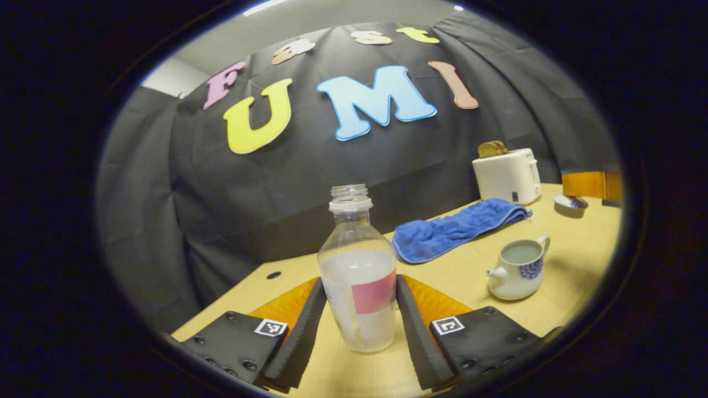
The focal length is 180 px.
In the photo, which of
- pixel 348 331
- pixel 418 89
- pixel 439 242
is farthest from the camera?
pixel 418 89

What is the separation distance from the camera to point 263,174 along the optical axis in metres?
0.520

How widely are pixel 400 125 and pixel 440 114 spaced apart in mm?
158

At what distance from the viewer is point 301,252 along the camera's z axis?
0.552 metres

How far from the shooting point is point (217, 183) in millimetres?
530

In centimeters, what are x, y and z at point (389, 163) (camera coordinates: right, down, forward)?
(10.4, -12.7, 50.0)

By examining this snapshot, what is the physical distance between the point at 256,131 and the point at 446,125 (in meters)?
0.646

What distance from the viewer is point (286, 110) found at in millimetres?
496

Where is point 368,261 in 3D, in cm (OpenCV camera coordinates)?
(0.9, 4.2, 10.4)

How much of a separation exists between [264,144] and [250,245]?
1.346ft

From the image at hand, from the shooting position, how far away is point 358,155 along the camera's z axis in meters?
0.501

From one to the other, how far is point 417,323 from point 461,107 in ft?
2.298

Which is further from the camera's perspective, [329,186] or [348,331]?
[329,186]

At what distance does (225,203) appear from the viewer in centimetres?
53.6

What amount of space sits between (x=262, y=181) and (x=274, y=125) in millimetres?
218

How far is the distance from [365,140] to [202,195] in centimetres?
69.5

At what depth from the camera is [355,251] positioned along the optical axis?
0.348ft

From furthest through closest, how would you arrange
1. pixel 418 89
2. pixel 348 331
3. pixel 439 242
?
pixel 418 89, pixel 439 242, pixel 348 331

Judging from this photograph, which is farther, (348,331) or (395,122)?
(395,122)

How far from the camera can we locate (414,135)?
48.6 centimetres

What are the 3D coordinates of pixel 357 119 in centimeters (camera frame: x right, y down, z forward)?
(1.2, -28.5, 48.6)

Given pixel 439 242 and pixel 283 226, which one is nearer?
pixel 439 242

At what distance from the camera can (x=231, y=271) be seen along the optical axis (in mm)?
567
